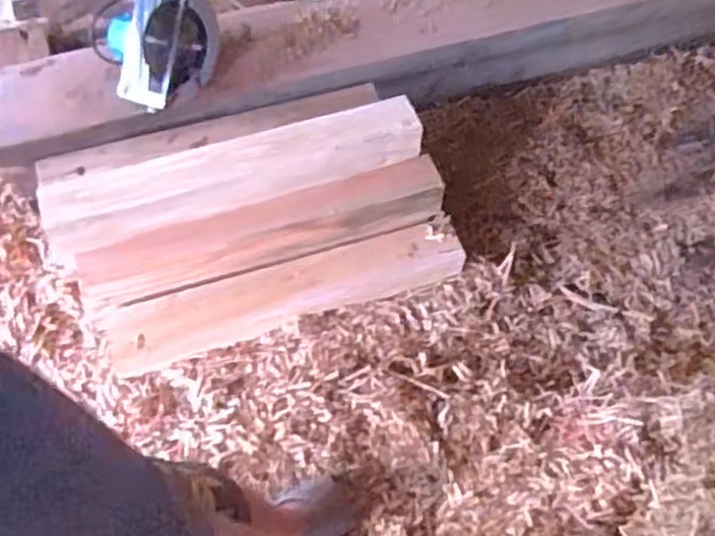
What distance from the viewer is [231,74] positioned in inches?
60.94

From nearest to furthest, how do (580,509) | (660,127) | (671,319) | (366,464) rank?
1. (580,509)
2. (366,464)
3. (671,319)
4. (660,127)

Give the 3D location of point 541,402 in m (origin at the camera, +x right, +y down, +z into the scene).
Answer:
(0.363, 0.265, 1.355)

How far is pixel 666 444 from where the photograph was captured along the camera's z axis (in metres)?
1.198

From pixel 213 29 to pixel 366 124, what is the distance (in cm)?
36.7

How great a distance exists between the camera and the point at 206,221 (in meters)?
1.381

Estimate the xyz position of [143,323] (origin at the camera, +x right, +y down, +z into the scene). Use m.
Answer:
(-0.431, 0.112, 1.417)

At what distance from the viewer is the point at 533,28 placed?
63.97 inches

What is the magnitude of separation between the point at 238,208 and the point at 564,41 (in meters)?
0.913

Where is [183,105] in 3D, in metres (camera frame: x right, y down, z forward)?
(-0.371, -0.347, 1.493)

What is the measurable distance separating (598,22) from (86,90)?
1.220 metres

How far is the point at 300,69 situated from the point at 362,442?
2.693 ft

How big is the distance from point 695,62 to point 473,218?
87.7 centimetres

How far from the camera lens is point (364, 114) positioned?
1416 mm

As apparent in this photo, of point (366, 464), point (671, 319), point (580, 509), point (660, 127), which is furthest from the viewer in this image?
point (660, 127)

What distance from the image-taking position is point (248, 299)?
1.446 metres

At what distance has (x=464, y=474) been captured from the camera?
1.313 meters

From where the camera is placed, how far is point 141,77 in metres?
1.436

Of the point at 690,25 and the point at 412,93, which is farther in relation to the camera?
the point at 690,25

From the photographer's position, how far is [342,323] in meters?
1.494

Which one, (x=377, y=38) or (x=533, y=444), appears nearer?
(x=533, y=444)

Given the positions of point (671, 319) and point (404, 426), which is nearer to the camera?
point (404, 426)

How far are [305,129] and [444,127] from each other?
51.0cm
